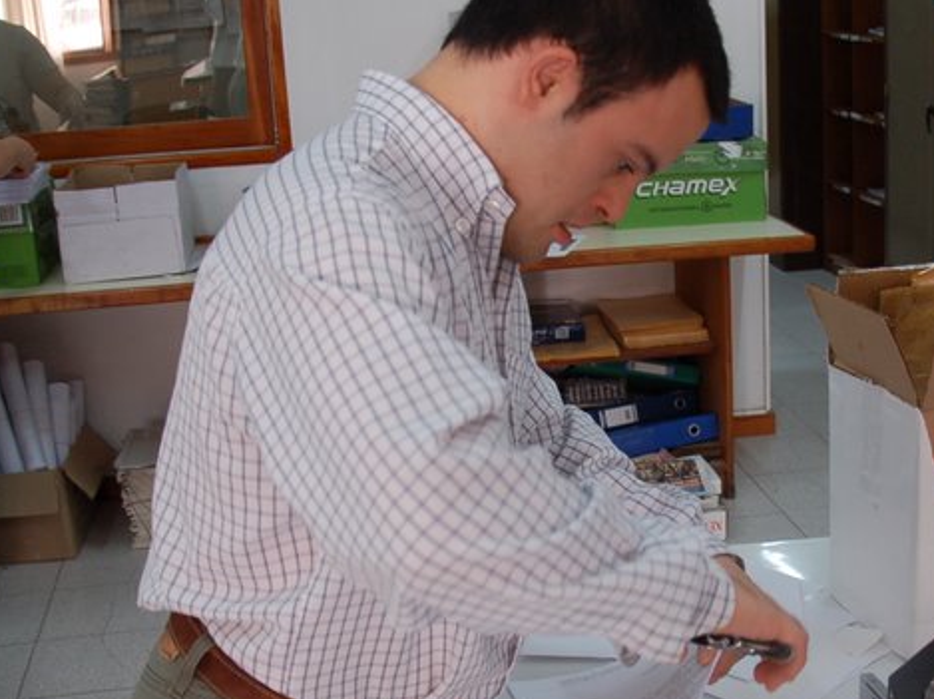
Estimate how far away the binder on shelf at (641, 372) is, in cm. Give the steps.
Opposite edges: (566, 372), (700, 373)
Actual size ≈ 40.0 cm
Apparent size = √((700 − 566)² + (373 − 372)²) = 134 px
Focal length ≈ 1440 px
Distance from the camera = focal length × actual size ÷ apparent size = 1440 × 40.0 ÷ 134 = 429.9 cm
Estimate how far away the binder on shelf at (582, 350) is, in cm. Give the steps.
Opposite edges: (534, 351), (616, 340)
Actual size ≈ 23.4 cm
Apparent size = √((616 − 534)² + (351 − 340)²) = 83 px
Distance from the camera = focal length × actual size ÷ apparent size = 1440 × 23.4 ÷ 83 = 406.0 cm
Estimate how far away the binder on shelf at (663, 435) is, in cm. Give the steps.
Opposite edges: (613, 444), (719, 427)
Actual size ≈ 31.5 cm
Apparent size = √((719 − 613)² + (444 − 427)²) = 107 px
Distance from the camera = focal length × actual size ÷ apparent size = 1440 × 31.5 ÷ 107 = 423.9 cm
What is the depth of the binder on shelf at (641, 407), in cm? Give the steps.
Opposite edges: (588, 416), (699, 396)
Actual size ≈ 33.2 cm
Apparent size = √((699 − 588)² + (416 − 396)²) = 113 px
Distance from the camera = focal length × actual size ÷ apparent size = 1440 × 33.2 ÷ 113 = 423.1 cm
